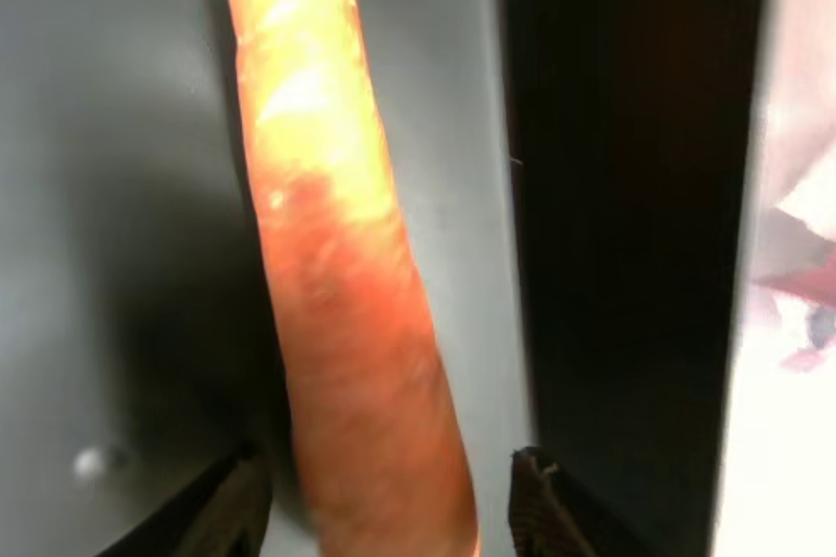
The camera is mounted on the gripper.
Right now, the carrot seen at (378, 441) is 15 mm from the gripper tips.
